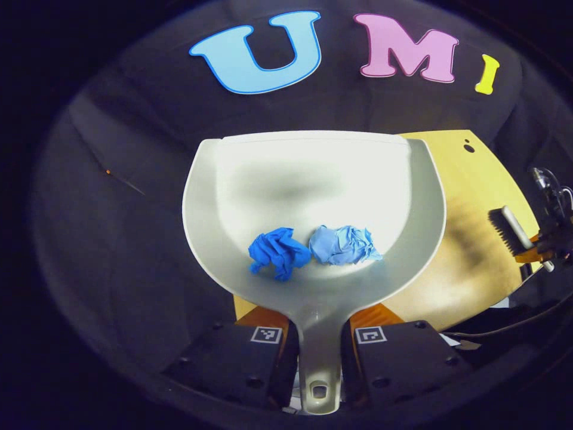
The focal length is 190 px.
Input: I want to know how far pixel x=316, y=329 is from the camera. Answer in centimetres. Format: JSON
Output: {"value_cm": 8.6}
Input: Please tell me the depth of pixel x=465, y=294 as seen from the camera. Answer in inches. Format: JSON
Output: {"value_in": 11.2}
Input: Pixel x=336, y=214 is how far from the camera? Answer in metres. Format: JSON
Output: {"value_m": 0.136}
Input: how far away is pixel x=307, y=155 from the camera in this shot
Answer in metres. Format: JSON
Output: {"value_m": 0.135}
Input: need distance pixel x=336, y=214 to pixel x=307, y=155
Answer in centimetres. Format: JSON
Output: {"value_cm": 5.5}
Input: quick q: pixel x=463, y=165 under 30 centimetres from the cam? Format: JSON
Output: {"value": false}
